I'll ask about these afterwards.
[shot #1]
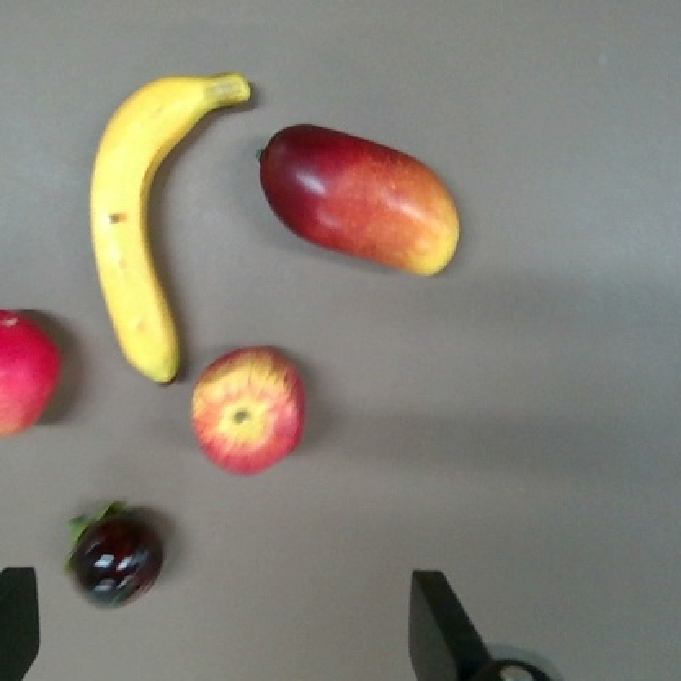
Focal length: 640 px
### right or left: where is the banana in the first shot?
Left.

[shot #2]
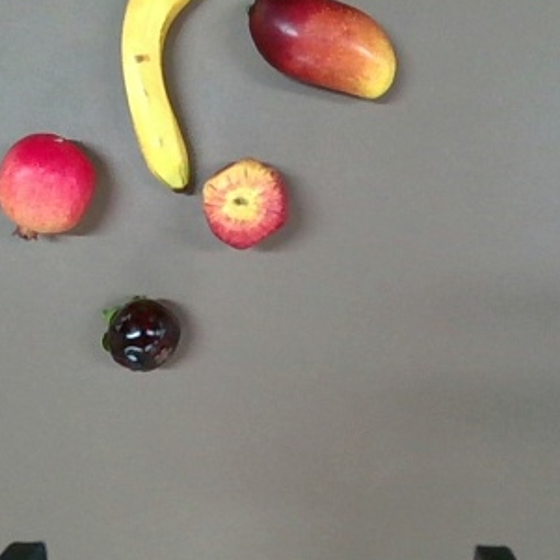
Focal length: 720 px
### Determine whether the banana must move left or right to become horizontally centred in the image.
Right.

